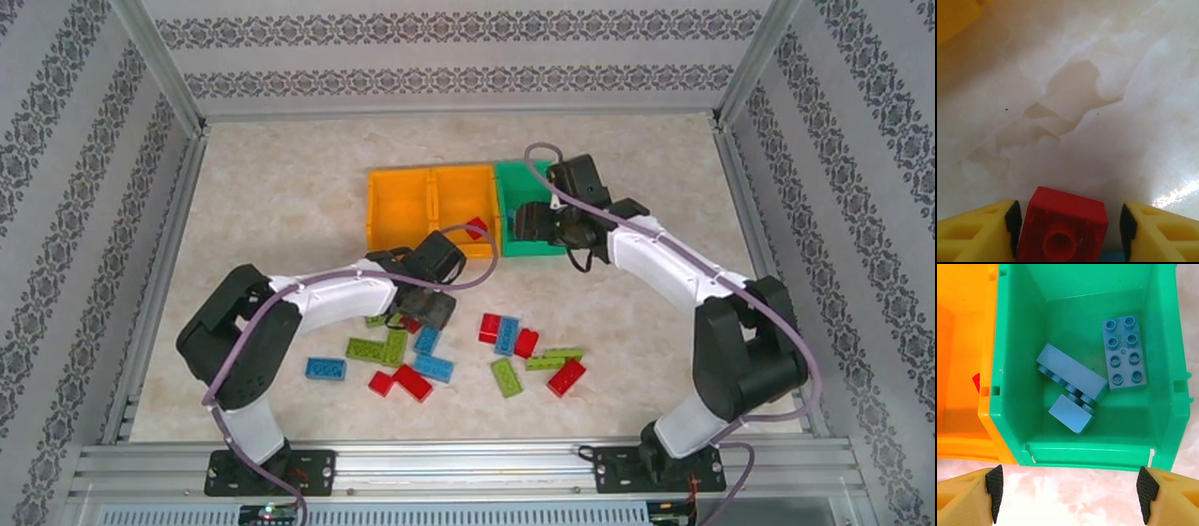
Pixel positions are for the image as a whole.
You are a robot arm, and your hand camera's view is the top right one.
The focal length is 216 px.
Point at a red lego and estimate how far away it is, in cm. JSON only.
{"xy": [1064, 221], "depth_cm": 8.4}
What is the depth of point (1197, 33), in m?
0.095
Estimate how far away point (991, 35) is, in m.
0.100
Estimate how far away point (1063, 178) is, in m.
0.105
